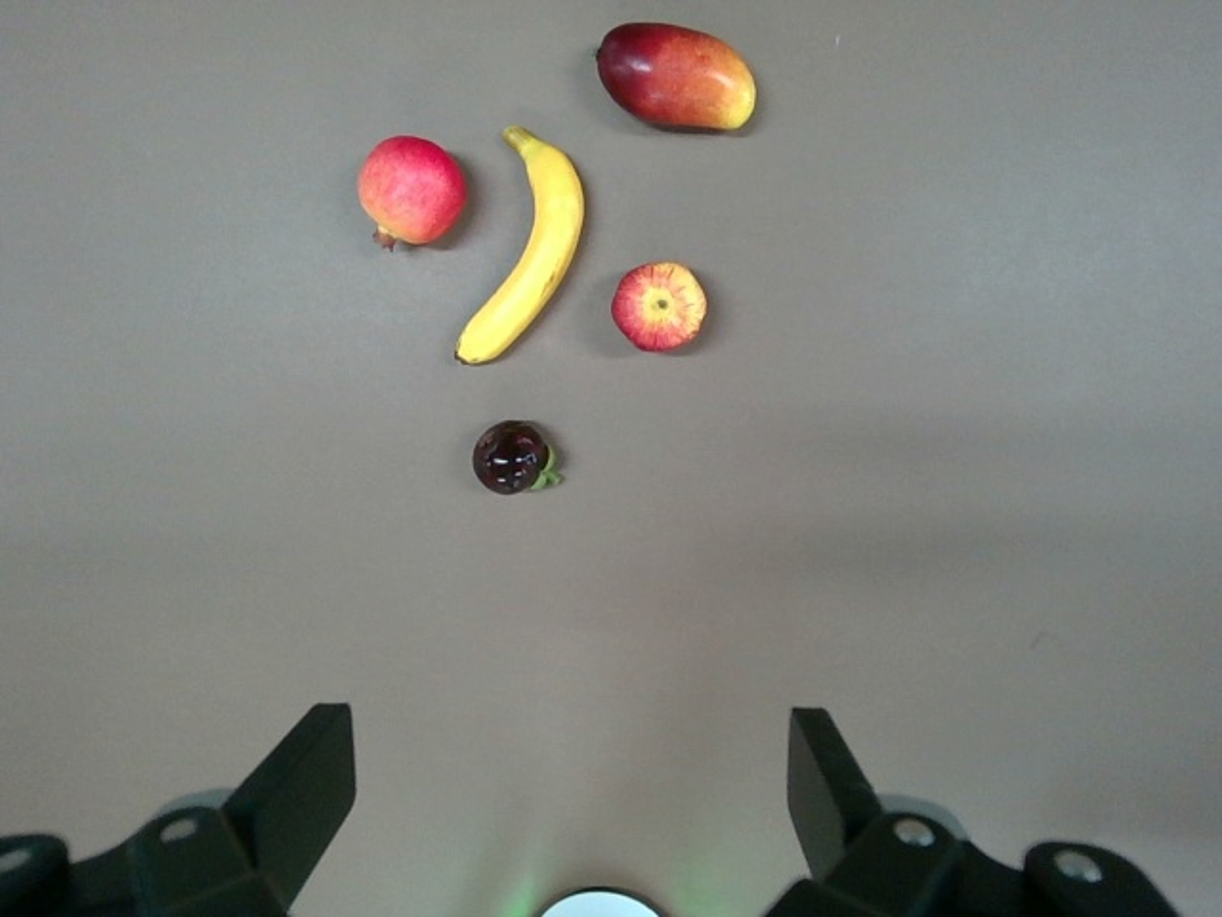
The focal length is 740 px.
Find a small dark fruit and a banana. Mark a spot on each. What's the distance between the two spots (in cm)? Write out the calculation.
Small dark fruit: at (510, 459), depth ≈ 59.6 cm
Banana: at (537, 276), depth ≈ 58.2 cm
Offset across the image ≈ 14.6 cm
Depth offset = 59.6 - 58.2 = 1.4 cm
Distance = sqrt(offset across the image^2 + depth offset^2) = sqrt(14.6^2 + 1.4^2) = 14.7 cm
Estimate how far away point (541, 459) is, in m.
0.602
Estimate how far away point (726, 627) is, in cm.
66.3
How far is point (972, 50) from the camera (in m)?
0.566
